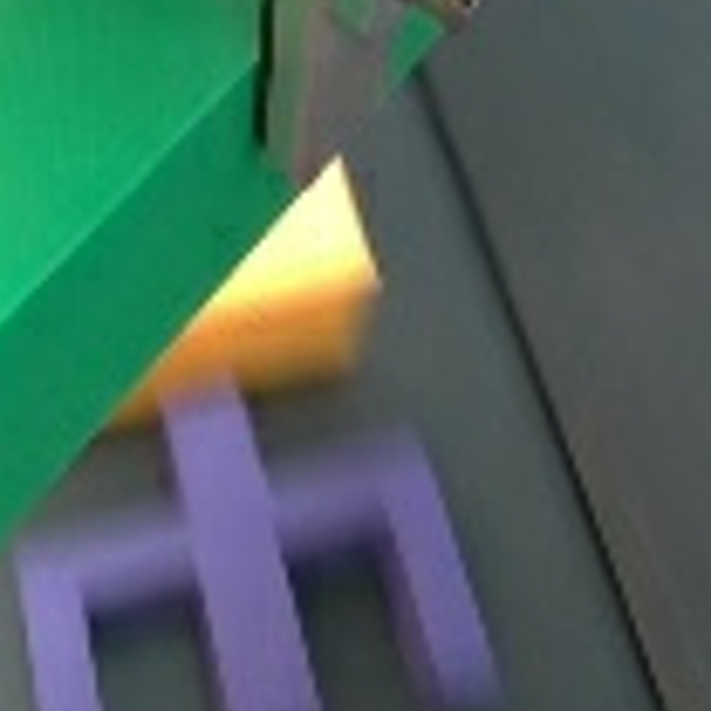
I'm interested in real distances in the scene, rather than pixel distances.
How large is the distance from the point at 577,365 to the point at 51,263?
1.211ft

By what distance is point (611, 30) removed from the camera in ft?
1.549

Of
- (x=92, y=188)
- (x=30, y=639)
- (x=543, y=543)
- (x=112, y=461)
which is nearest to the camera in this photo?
(x=92, y=188)

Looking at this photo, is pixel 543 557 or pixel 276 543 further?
pixel 543 557

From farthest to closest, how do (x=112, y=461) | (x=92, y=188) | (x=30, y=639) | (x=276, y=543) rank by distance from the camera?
(x=112, y=461), (x=276, y=543), (x=30, y=639), (x=92, y=188)

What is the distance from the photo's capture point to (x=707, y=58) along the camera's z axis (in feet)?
1.472

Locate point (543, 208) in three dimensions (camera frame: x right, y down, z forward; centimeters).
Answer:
(7.9, -4.8, 48.1)

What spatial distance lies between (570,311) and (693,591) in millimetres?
94

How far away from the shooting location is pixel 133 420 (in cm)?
43.1

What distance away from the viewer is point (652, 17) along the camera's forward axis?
0.463 metres

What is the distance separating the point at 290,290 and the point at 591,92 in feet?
0.507

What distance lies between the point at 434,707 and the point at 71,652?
0.131m

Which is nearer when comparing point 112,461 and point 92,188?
point 92,188

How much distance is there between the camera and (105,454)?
16.73 inches

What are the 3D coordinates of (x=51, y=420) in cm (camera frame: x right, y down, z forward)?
(-3.7, 0.6, 12.8)

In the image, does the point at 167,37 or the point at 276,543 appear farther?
the point at 276,543

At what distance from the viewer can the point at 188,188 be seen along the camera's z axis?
132 millimetres

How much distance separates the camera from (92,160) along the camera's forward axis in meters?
0.122

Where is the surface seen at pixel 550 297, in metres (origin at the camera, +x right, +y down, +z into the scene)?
(0.080, -0.019, 0.474)

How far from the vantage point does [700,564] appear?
0.427m

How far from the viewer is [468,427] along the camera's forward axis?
466 mm

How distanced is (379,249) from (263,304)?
0.099m
